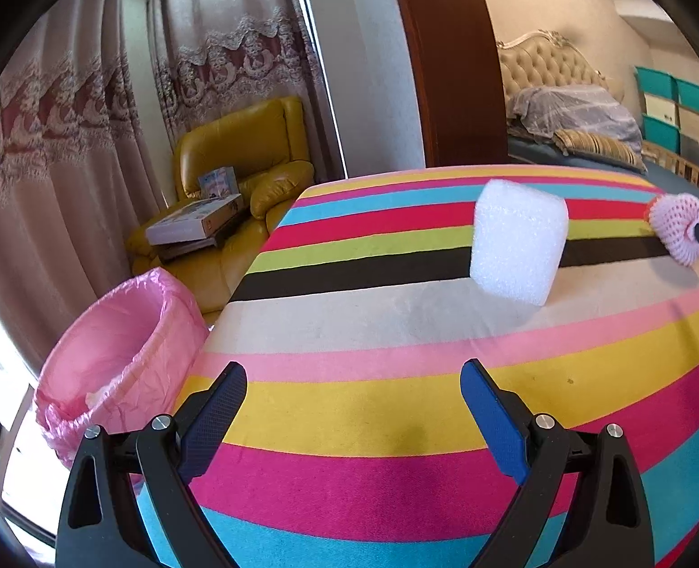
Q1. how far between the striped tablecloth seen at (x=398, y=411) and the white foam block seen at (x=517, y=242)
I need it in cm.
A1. Approx. 12 centimetres.

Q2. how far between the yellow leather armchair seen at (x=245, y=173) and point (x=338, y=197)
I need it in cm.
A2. Approx. 116 centimetres.

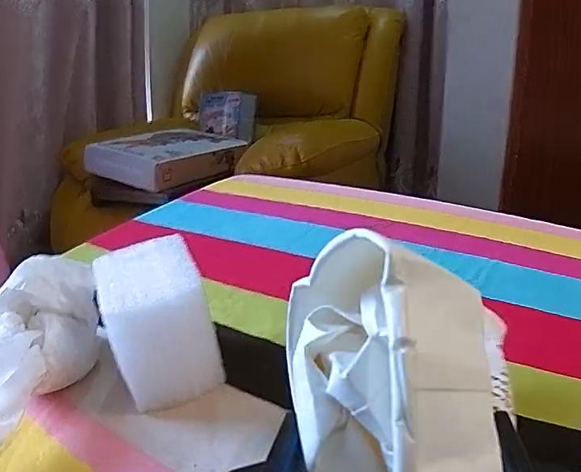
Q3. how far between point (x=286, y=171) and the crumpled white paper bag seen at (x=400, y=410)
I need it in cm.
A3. Approx. 101 centimetres.

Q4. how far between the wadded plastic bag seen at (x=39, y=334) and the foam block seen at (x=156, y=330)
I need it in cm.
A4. Approx. 7 centimetres.

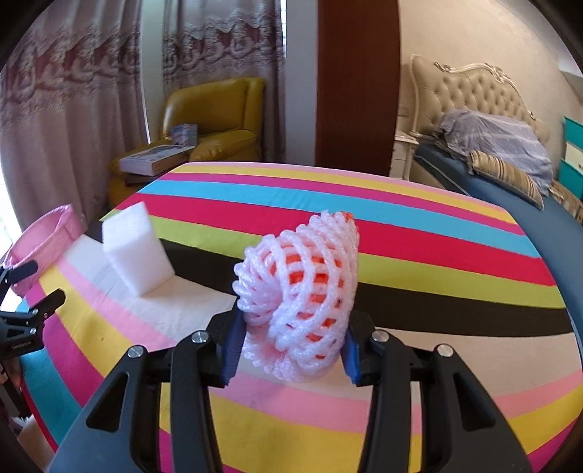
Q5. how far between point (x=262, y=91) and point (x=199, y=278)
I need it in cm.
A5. Approx. 155 centimetres.

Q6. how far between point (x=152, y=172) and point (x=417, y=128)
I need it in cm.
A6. Approx. 188 centimetres.

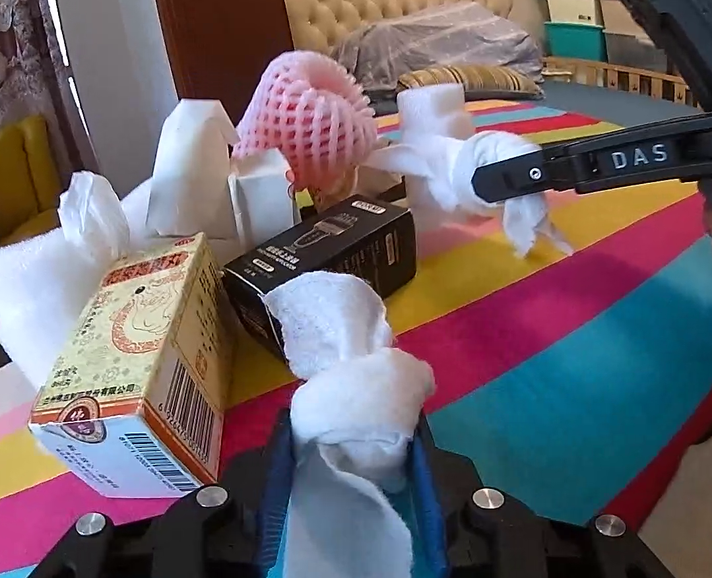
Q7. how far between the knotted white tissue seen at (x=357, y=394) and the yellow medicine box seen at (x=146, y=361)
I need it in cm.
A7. Approx. 6 centimetres.

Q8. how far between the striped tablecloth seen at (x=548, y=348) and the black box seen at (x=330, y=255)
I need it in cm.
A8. Approx. 9 centimetres.

